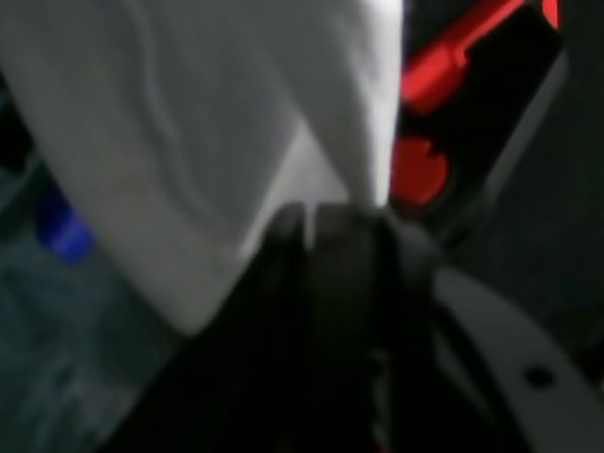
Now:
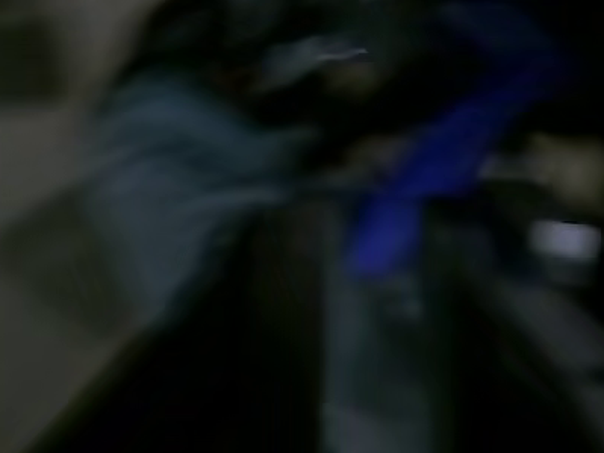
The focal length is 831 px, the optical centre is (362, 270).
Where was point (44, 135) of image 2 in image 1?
out of view
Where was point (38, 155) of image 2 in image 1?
out of view
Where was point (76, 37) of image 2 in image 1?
out of view
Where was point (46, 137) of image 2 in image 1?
out of view
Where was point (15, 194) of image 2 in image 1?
out of view
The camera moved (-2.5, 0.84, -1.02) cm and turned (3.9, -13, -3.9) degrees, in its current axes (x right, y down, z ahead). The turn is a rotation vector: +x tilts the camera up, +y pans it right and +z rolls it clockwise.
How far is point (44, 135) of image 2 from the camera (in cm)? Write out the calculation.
Same point in image 1: out of view, so can't triangulate
Depth by eye ≈ 105.6 cm
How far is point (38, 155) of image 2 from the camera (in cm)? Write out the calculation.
Same point in image 1: out of view, so can't triangulate
Depth by eye ≈ 107.1 cm
